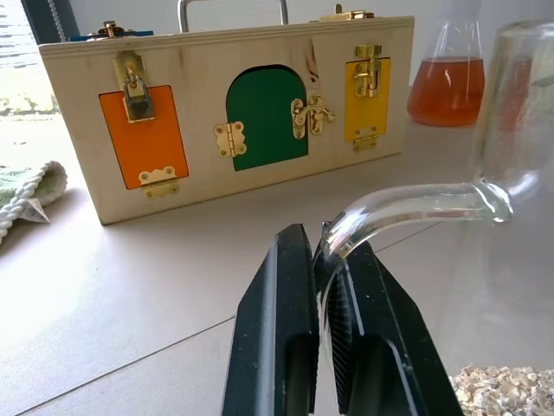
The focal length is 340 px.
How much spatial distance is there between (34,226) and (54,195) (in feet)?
0.143

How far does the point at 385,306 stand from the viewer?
0.064 m

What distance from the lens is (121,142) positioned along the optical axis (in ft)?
0.791

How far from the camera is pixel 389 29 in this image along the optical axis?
0.283m

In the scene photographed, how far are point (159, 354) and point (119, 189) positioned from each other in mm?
145

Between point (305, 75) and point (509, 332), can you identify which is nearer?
point (509, 332)

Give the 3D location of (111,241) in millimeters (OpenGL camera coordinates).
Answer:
(-119, -22, -244)

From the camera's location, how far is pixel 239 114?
10.39 inches

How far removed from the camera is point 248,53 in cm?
24.5

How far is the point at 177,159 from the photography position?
261 millimetres

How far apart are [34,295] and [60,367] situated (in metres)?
0.068

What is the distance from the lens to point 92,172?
0.244 meters

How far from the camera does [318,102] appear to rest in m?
0.287

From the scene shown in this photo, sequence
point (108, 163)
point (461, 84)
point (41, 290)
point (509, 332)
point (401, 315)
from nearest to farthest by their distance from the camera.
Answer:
point (401, 315)
point (509, 332)
point (41, 290)
point (108, 163)
point (461, 84)

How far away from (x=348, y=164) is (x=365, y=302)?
10.87 inches

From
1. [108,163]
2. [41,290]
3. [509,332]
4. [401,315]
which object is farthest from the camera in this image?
[108,163]

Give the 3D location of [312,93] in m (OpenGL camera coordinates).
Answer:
(0.028, 0.097, -0.281)

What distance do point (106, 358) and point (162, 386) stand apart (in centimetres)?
3.5

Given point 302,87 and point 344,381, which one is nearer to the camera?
point 344,381

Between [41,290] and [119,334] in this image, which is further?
[41,290]

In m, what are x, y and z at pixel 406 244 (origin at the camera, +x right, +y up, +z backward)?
(0.079, -0.021, -0.209)

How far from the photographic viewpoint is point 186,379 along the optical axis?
0.463ft

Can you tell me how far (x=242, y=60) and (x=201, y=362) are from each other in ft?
0.658
